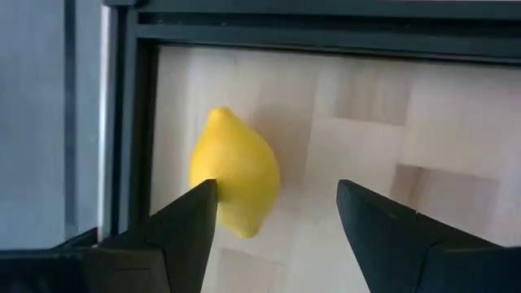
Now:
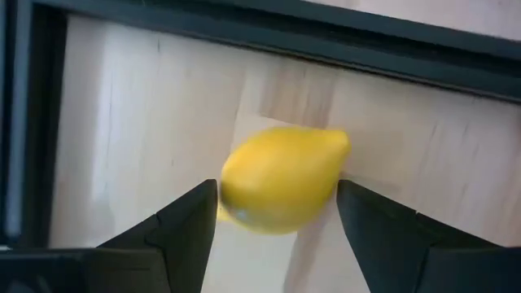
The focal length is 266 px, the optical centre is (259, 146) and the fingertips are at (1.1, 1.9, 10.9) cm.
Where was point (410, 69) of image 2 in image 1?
[488, 50]
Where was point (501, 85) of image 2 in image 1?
out of view
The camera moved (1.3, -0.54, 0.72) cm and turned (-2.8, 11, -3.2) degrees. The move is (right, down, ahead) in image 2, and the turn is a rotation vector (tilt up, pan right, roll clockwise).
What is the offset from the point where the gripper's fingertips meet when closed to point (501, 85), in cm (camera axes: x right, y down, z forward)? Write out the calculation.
In image 1: out of view, so can't triangulate
Depth by eye ≈ 10.3 cm
Right of the camera = (x - centre x) · depth / focal length = (501 - 259) · 10.3 / 266 = 9.4 cm
Down from the camera = (y - centre y) · depth / focal length = (85 - 146) · 10.3 / 266 = -2.4 cm
From the fingertips = (right, down, depth) - fingertips = (9.4, -2.4, 10.3) - (1.1, 1.9, 10.9) = (8.3, -4.3, -0.6) cm
Is that point where the fingertips would close? no
